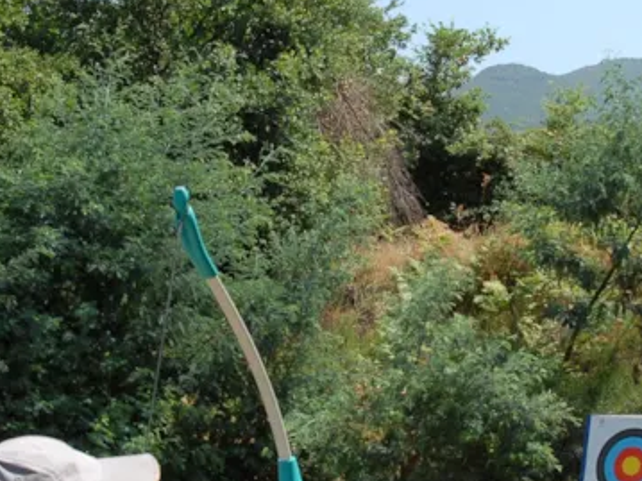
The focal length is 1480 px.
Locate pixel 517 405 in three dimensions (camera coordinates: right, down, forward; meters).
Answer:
(1.39, 1.17, 10.42)

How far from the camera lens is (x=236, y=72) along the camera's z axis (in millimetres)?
15009

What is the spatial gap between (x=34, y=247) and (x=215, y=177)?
1.48m

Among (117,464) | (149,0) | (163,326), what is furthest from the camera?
(149,0)

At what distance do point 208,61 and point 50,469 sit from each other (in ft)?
38.8

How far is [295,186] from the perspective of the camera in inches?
558

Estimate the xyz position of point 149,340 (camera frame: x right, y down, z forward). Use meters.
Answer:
(-1.32, 0.77, 11.37)

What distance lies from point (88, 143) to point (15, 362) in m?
1.73

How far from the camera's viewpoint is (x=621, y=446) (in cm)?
1022

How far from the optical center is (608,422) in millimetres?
10378

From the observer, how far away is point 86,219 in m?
11.1

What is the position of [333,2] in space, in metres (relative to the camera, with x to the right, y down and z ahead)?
(0.13, -2.49, 15.62)

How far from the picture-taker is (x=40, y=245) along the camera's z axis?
1090 centimetres

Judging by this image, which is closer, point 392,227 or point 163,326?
point 163,326

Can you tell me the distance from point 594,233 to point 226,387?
3.14 meters

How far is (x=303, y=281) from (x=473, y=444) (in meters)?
1.90

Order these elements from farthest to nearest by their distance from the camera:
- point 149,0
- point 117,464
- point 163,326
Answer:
1. point 149,0
2. point 163,326
3. point 117,464

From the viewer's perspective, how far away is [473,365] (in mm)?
10527

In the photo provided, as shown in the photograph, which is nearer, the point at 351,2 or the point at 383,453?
the point at 383,453

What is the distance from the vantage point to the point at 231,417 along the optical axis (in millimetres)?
11740

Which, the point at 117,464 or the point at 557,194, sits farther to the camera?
the point at 557,194

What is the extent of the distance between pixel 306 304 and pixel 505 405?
188cm

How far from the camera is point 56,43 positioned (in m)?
14.8
